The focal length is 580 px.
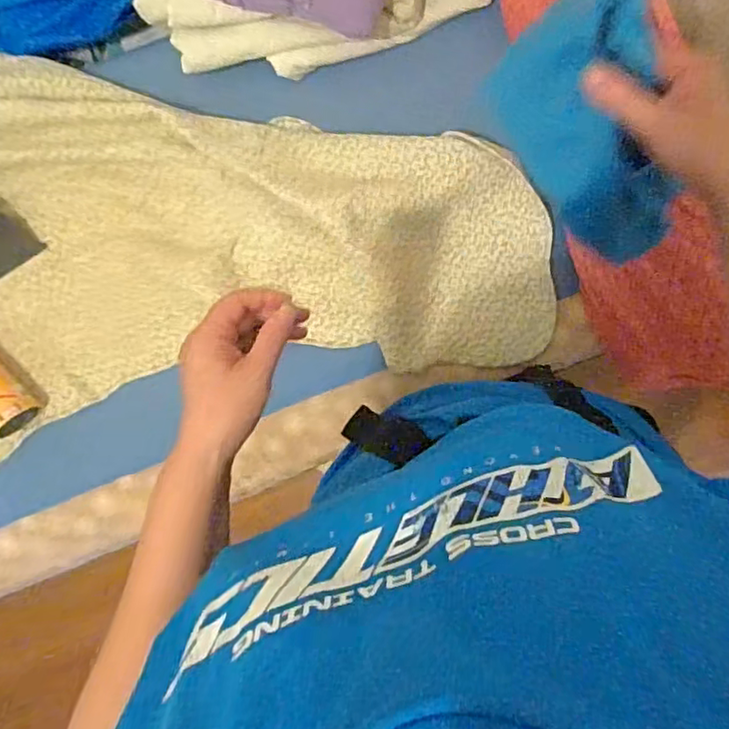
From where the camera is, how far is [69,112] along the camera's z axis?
958 mm

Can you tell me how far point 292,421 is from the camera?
0.971 metres

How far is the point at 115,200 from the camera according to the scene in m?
0.988

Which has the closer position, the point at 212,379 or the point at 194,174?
the point at 212,379

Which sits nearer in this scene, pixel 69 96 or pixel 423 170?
pixel 423 170

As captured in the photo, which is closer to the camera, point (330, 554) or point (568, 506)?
point (568, 506)

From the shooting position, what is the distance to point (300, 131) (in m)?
0.907

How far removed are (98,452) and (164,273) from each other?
12.11 inches

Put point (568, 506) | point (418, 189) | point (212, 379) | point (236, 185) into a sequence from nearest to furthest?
point (568, 506)
point (212, 379)
point (418, 189)
point (236, 185)

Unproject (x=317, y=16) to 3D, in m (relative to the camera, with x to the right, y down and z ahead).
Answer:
(-0.064, -0.470, 0.765)

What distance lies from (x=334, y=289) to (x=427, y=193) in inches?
8.12

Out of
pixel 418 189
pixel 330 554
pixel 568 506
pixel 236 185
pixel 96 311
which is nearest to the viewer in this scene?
pixel 568 506

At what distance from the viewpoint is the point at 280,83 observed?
915 mm

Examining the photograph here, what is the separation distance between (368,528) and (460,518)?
0.169 feet

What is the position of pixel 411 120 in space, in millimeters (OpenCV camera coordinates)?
(76, -400, 924)

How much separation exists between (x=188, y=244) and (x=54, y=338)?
265 millimetres

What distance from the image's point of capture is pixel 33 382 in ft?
3.352

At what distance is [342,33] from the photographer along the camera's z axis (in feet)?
2.556

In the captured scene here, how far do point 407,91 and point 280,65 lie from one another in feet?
0.638

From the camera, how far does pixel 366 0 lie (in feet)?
2.461

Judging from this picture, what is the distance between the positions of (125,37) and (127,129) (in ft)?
0.800

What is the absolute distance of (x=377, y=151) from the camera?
0.851 metres

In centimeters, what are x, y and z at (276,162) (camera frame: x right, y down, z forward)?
(-12.7, -30.3, 88.2)
